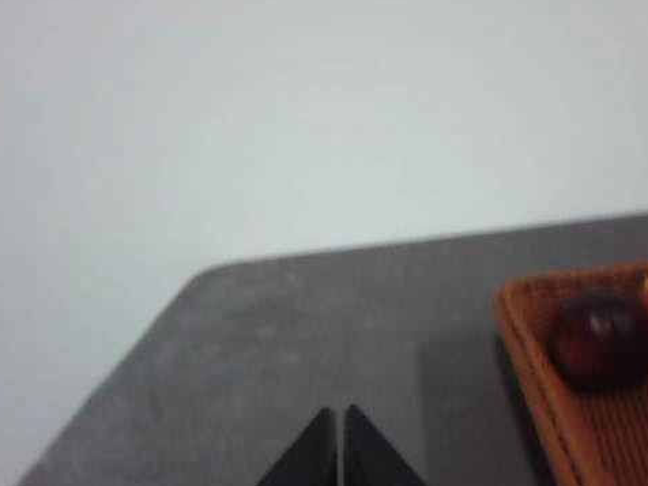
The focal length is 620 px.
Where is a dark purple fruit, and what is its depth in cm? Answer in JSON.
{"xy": [601, 338], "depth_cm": 37.1}
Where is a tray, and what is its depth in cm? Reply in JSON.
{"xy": [637, 466], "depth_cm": 33.1}
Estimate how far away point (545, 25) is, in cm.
66.7
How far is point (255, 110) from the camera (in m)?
0.720
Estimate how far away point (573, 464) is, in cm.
27.0
